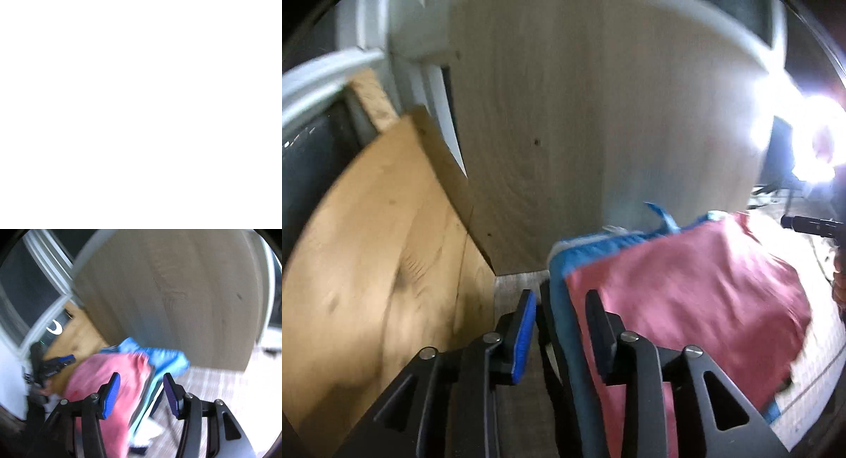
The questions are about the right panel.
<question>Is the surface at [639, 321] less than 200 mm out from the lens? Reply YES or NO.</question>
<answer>YES</answer>
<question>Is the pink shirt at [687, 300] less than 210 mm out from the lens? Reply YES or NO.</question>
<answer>YES</answer>
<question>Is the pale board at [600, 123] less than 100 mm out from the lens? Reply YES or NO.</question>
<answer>NO</answer>
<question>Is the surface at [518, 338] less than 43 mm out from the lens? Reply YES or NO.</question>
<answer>NO</answer>
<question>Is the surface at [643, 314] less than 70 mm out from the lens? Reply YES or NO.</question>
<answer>NO</answer>
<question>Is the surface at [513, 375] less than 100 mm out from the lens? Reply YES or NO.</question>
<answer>YES</answer>
